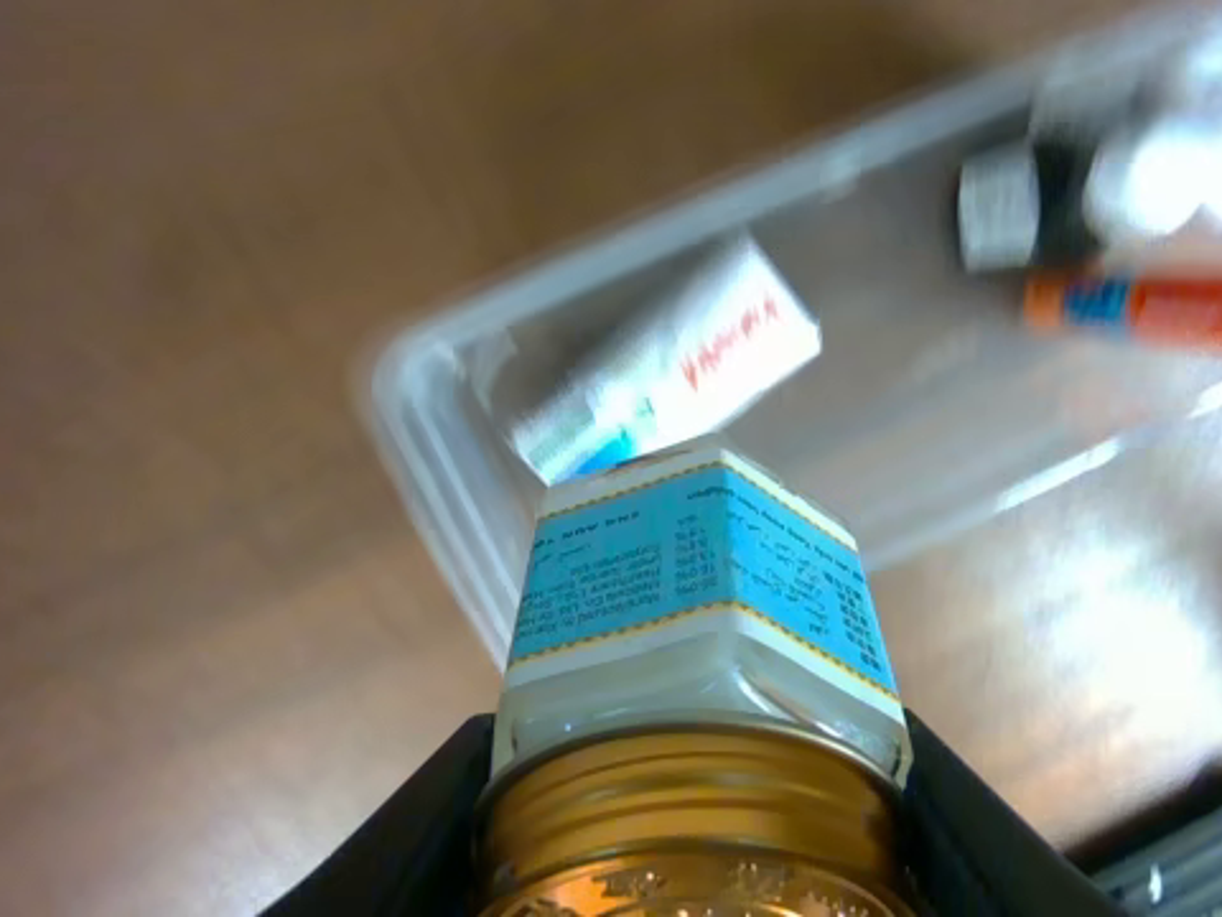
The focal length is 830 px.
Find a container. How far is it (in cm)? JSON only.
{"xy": [948, 411], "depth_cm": 38.2}
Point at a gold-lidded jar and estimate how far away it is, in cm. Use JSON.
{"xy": [711, 818], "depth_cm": 6.7}
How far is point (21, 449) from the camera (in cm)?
32.4
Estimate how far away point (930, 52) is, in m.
0.348
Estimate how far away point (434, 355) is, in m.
0.342
